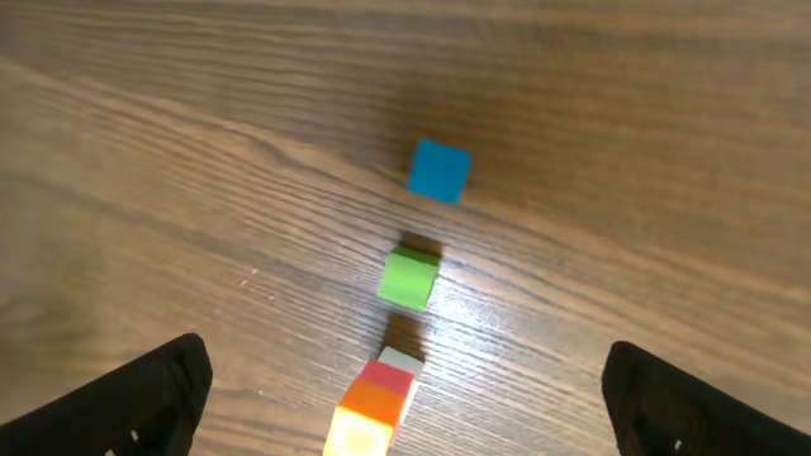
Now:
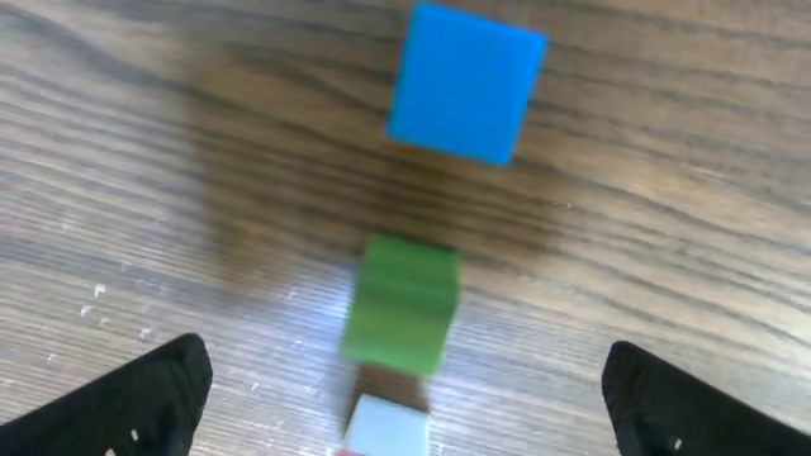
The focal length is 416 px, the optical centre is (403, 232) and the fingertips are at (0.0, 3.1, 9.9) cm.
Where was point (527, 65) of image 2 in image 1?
[462, 164]
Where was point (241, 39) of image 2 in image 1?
[347, 151]
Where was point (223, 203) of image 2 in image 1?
[326, 226]
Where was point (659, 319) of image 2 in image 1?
[554, 304]
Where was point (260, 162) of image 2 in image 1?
[347, 206]
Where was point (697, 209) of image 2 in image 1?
[565, 240]
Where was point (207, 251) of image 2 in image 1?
[315, 253]
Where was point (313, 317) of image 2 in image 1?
[363, 293]
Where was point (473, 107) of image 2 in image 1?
[440, 180]
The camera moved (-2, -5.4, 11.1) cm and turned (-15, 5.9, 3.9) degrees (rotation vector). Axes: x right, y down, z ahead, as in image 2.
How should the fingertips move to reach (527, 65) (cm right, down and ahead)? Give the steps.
Same point in image 1: (462, 164)
Lens distortion: small
Corrected for the turn = (462, 164) rotated by (15, -5.9, -3.9) degrees = (413, 43)
Disparity in x = 413 - 527 = -114 px
Pixels from centre = 413 - 403 = 10 px
Depth = (focal length * move right - pixels from centre * move ahead) / disparity = (416 * (-2) - 10 * 11.1) / (-114) = (-832 - 111) / (-114) = -943 / (-114) = 8.3 cm
Right of the camera = (x - centre x) * depth / focal length = (527 - 403) * 8.3 / 416 = 2.5 cm
Down from the camera = (y - centre y) * depth / focal length = (65 - 232) * 8.3 / 416 = -3.3 cm
From the fingertips = (right, down, depth) - fingertips = (2.5, -3.3, 8.3) - (0.0, 3.1, 9.9) = (2.5, -6.4, -1.6) cm
Between the fingers? no
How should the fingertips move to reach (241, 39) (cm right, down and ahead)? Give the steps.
Same point in image 1: (347, 151)
Lens distortion: small
Corrected for the turn = (347, 151) rotated by (15, -5.9, -3.9) degrees = (285, 32)
Disparity in x = 285 - 241 = 44 px
Pixels from centre = 285 - 403 = -118 px
Depth = (focal length * move right - pixels from centre * move ahead) / disparity = (416 * (-2) - (-118) * 11.1) / 44 = (-832 - (-1309.8)) / 44 = 477.8 / 44 = 10.9 cm
Right of the camera = (x - centre x) * depth / focal length = (241 - 403) * 10.9 / 416 = -4.2 cm
Down from the camera = (y - centre y) * depth / focal length = (39 - 232) * 10.9 / 416 = -5.1 cm
From the fingertips = (right, down, depth) - fingertips = (-4.2, -5.1, 10.9) - (0.0, 3.1, 9.9) = (-4.2, -8.2, 1.0) cm
Between the fingers? no
